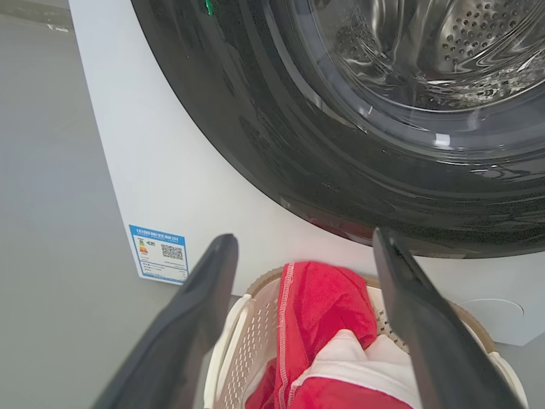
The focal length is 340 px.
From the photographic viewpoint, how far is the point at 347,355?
1.132 feet

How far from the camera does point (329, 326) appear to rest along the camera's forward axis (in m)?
0.371

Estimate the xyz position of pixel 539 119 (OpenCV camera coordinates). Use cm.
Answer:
(21.7, -6.9, 24.5)

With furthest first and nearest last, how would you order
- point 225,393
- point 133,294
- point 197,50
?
point 133,294 > point 225,393 > point 197,50

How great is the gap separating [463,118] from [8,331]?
1.759 ft

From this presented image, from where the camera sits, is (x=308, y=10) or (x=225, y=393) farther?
(x=225, y=393)

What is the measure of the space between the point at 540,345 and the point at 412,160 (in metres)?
0.446

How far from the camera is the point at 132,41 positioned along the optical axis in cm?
23.3

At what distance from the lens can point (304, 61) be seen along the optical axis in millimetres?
236

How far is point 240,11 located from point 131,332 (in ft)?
1.286

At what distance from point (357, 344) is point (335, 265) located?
8.4cm

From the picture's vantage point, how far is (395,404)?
288 mm

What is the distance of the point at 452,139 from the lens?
0.266m

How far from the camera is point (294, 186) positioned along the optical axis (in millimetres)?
273

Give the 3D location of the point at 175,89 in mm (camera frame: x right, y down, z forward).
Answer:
(-66, -79, 235)

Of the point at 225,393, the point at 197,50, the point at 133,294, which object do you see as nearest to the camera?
the point at 197,50

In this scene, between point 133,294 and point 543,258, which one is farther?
point 133,294

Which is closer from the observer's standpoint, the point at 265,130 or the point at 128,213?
the point at 265,130

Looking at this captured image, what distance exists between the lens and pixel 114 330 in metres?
0.442

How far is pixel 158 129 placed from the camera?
0.940ft

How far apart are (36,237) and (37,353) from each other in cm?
17.3

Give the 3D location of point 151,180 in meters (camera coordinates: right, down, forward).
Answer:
(-0.112, -0.023, 0.332)

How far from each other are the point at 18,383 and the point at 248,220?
0.985ft
